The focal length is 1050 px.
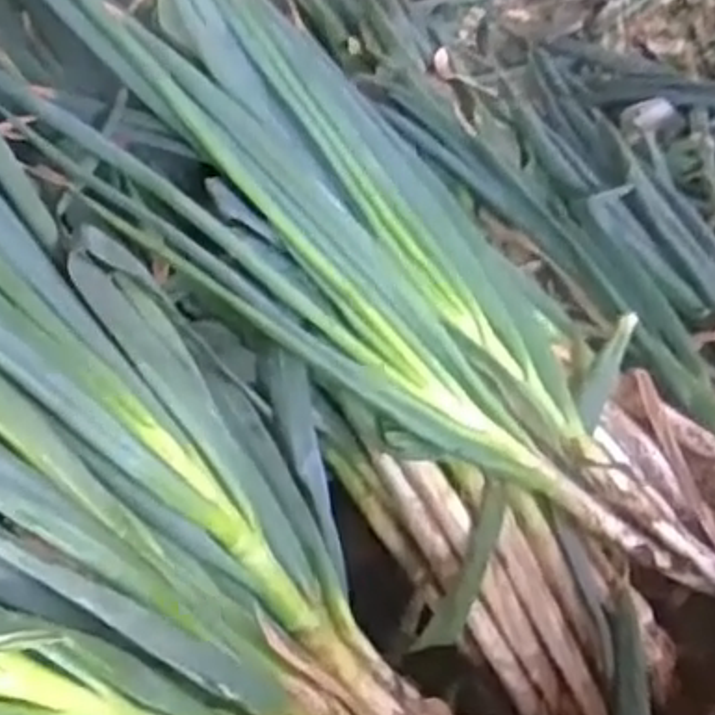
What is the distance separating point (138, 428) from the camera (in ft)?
2.205

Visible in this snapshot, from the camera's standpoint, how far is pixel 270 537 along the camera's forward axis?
0.743 m

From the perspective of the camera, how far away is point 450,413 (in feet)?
3.058

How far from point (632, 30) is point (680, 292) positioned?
868mm

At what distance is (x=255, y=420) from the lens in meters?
0.854

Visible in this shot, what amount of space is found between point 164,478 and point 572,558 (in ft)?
1.520

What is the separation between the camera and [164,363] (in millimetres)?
719

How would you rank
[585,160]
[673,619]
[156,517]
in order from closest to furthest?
[156,517]
[673,619]
[585,160]

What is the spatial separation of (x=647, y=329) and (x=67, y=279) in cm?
68.8

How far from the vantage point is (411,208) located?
3.110 feet

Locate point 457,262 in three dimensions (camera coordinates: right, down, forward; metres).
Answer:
(0.089, -0.087, 0.968)

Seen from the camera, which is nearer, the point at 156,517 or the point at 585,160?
the point at 156,517

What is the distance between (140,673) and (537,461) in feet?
1.476

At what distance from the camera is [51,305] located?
64.9 centimetres

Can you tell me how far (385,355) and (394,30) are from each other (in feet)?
2.211

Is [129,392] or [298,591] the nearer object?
[129,392]

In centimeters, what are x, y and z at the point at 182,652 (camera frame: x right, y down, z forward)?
(-11.0, 18.5, 65.1)

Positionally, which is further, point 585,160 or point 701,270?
point 585,160

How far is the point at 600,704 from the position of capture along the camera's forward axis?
36.08 inches

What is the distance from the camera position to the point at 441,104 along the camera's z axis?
124.3 cm

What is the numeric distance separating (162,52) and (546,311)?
466mm

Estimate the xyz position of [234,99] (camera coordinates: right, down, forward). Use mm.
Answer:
(-103, -215, 863)

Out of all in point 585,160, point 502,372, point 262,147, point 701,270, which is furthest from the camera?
point 585,160
